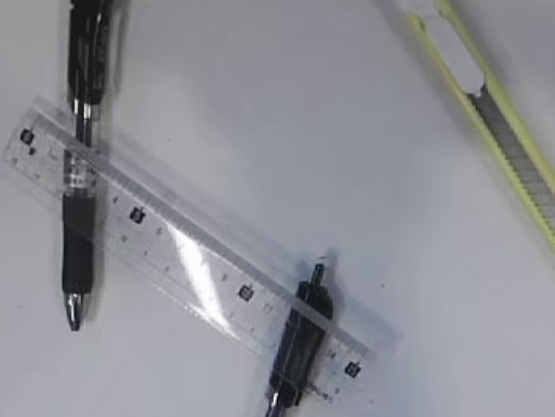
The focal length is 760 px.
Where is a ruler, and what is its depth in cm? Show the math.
Location: (190, 257)
Endpoints: (15, 132), (362, 376)
Apparent span = sqrt((362 - 15)**2 + (376 - 132)**2) = 424 px
True span ~ 15.9 cm
Distance = focal length * true span / apparent span = 760 * 15.9 / 424 = 28.5 cm
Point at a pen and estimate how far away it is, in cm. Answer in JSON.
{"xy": [87, 21], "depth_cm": 27.7}
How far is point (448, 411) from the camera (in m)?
0.300
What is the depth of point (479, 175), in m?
0.280
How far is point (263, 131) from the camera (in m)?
0.286
